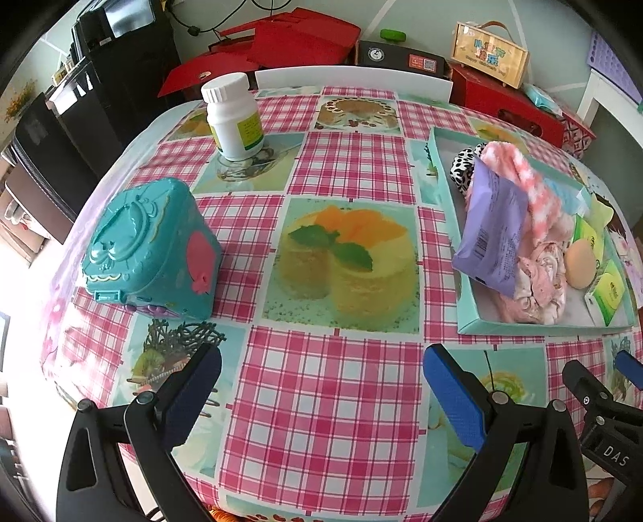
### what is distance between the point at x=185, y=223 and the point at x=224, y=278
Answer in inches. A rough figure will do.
3

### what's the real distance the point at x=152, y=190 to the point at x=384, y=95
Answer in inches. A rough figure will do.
15

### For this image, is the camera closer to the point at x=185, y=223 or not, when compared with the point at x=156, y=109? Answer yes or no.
Yes.

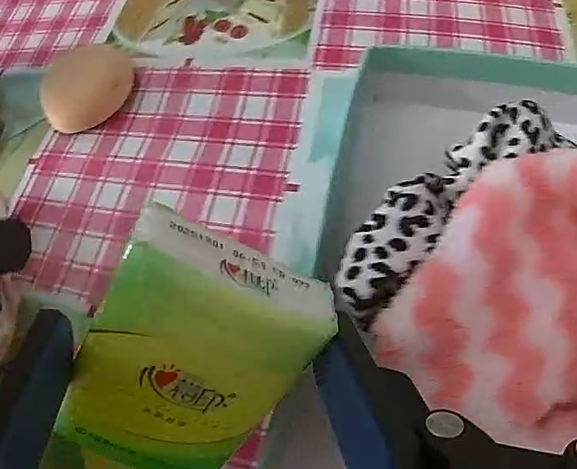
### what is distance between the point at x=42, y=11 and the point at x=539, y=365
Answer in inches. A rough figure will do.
13

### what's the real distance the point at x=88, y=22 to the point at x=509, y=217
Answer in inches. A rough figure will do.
10

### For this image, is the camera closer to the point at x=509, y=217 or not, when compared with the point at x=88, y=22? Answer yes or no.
Yes.

